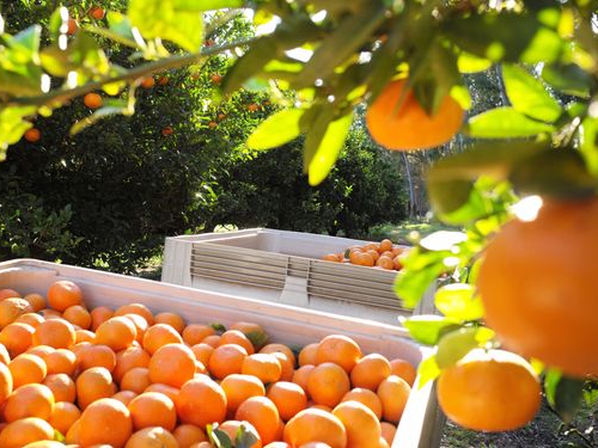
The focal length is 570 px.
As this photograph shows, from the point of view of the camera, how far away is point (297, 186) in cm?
759

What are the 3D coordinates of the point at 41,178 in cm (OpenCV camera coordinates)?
(-188, -33, 412)

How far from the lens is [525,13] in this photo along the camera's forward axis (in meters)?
0.36

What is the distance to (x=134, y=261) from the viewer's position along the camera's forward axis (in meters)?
4.68

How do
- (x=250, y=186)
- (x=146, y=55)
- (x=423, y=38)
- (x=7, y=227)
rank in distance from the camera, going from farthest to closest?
1. (x=250, y=186)
2. (x=7, y=227)
3. (x=146, y=55)
4. (x=423, y=38)

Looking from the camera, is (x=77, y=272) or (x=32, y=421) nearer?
(x=32, y=421)

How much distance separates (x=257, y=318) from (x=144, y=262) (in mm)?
3564

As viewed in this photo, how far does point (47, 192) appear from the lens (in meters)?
4.18

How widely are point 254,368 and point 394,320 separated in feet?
3.70

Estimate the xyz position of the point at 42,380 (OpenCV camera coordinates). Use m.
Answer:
(-0.62, 0.38, 1.36)

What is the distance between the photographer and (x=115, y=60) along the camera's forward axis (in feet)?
14.6

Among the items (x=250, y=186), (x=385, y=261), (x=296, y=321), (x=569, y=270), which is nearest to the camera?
(x=569, y=270)

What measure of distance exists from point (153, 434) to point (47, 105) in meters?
0.94

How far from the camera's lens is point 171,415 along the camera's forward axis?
1274mm

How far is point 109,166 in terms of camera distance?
4.35 meters

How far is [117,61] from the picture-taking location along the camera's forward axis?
4.49 m

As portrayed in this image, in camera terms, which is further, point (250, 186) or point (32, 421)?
point (250, 186)

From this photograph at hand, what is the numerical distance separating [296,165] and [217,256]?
435cm

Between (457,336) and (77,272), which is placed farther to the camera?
(77,272)

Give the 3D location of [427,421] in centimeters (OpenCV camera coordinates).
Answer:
(27, 41, 122)

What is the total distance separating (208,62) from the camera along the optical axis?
463cm

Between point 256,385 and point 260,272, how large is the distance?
1388mm

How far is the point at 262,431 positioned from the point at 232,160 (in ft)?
14.1
